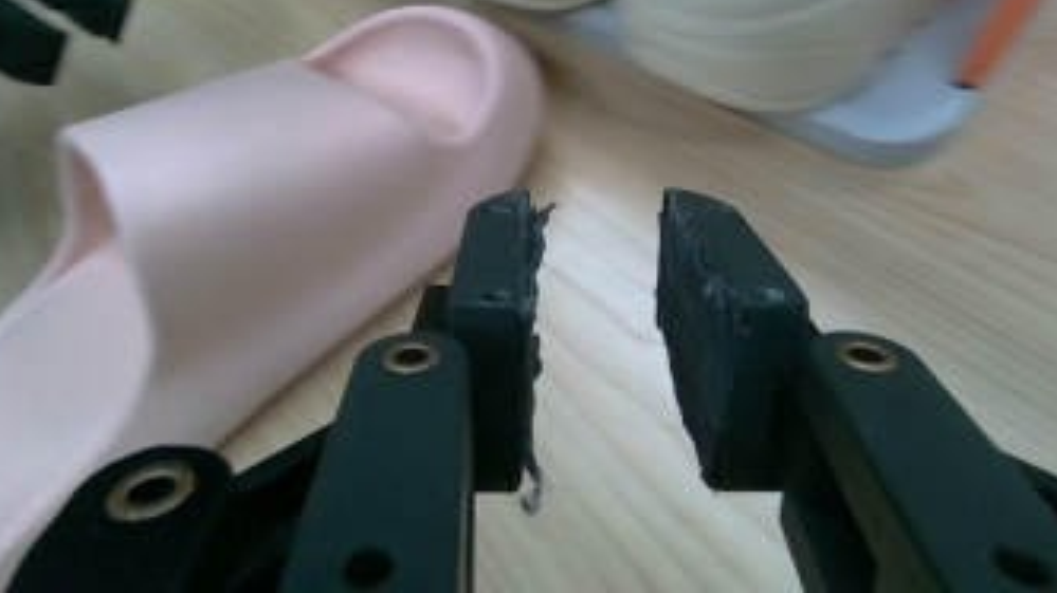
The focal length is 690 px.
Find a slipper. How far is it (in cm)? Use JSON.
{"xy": [274, 191], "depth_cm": 18.7}
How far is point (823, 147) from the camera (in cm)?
21.7
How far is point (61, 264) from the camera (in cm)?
23.0
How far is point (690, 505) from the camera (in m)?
0.17
